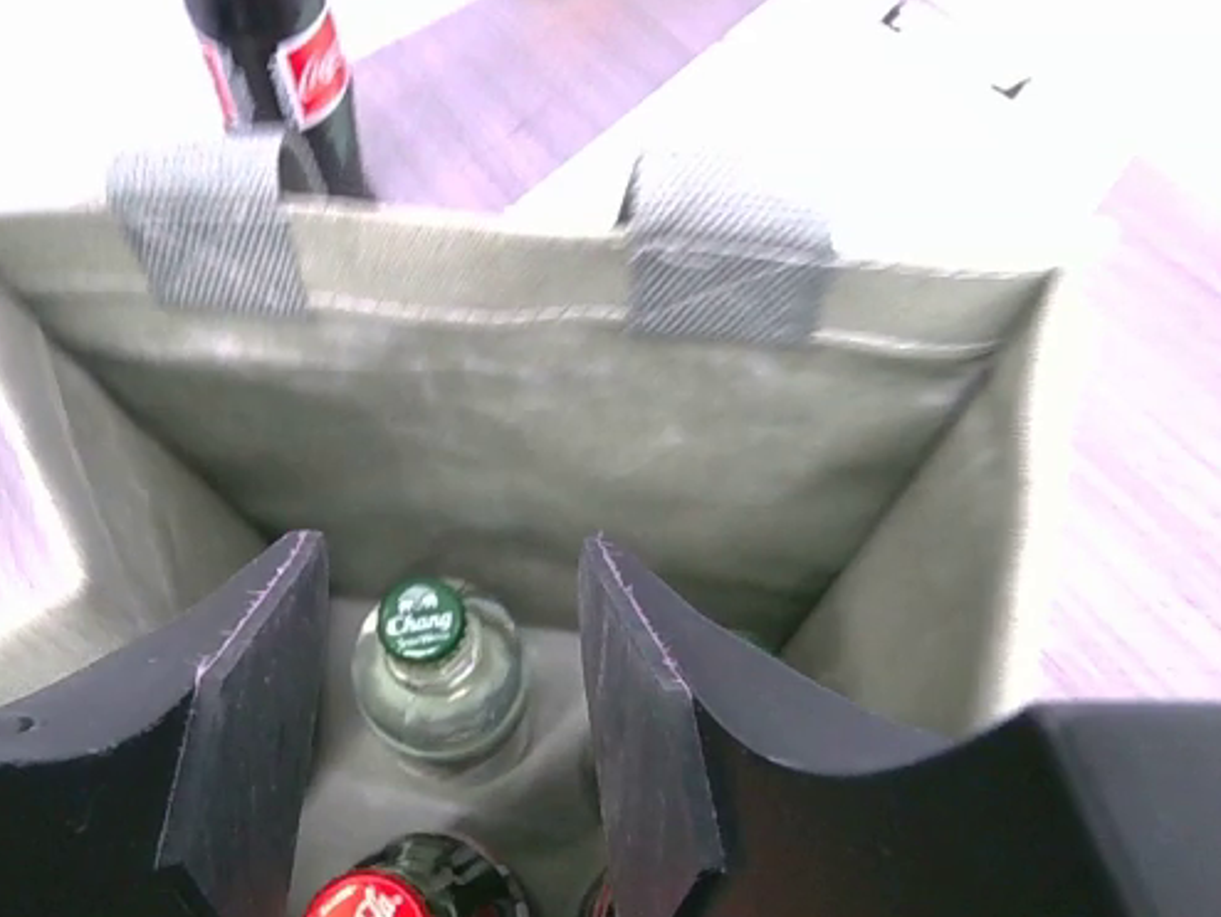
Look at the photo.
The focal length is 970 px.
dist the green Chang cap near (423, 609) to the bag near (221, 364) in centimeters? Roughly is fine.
10 cm
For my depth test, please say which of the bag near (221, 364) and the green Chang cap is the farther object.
the green Chang cap
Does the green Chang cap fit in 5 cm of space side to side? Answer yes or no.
yes
